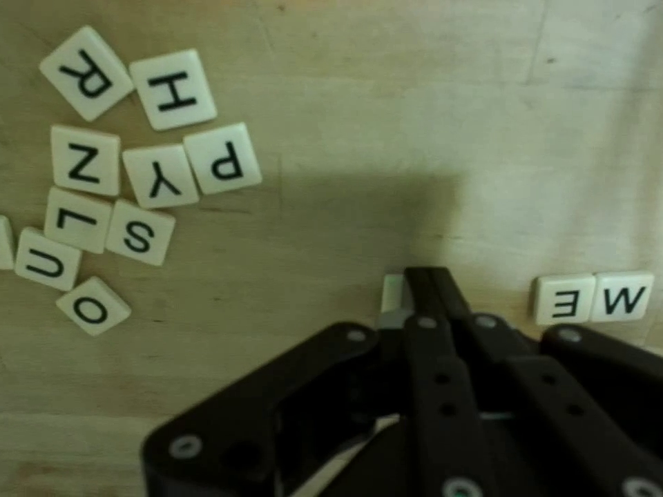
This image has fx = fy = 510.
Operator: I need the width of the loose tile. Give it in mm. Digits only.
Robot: 19
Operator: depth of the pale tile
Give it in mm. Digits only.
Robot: 177
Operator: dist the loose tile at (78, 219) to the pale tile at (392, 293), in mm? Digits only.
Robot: 105
